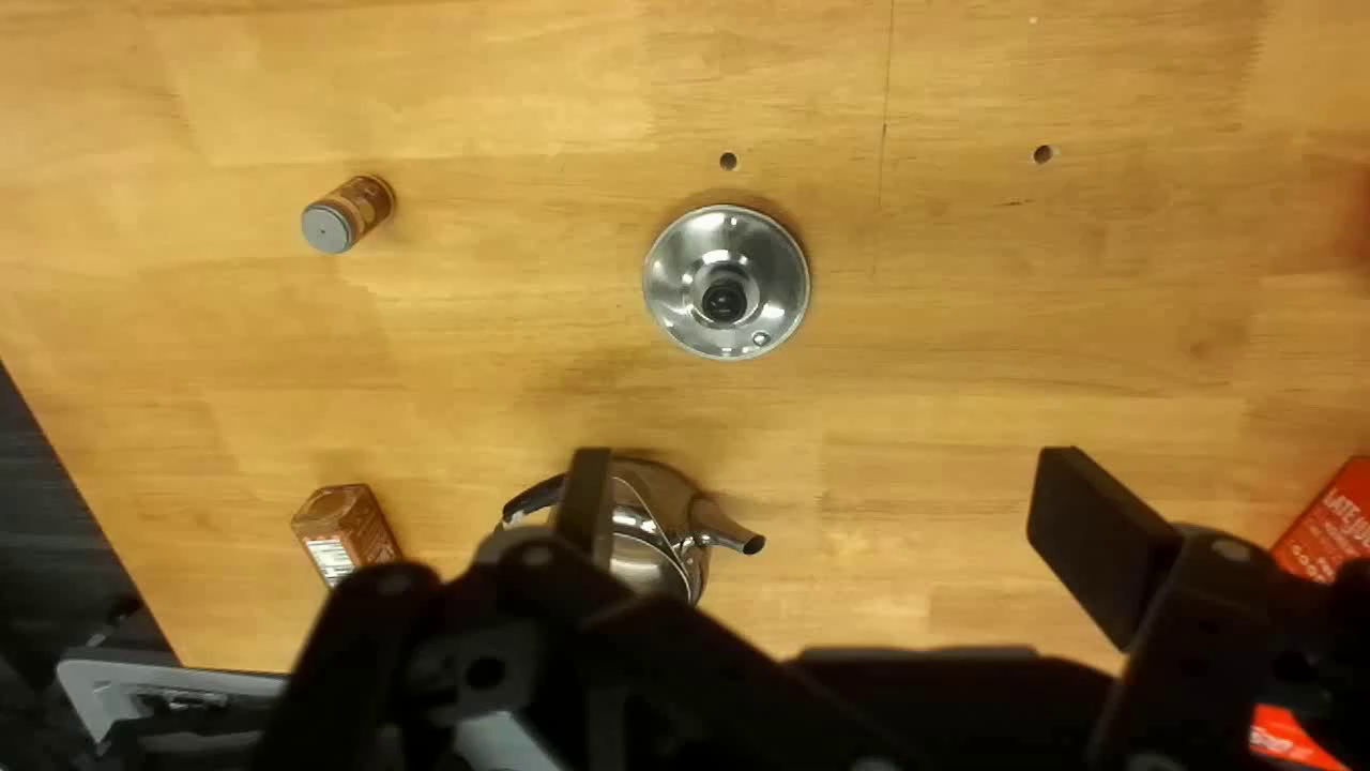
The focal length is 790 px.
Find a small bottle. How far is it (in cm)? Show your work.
Pixel: (345, 215)
Opposite edges: (333, 189), (362, 237)
Apparent size = √((362 - 333)² + (237 - 189)²) = 56 px
Real size ≈ 3.0 cm
Depth = focal length × real size / apparent size = 790 × 3.0 / 56 = 42.3 cm
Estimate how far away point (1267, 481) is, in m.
0.484
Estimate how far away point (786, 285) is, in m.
0.442
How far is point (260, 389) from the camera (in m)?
0.540
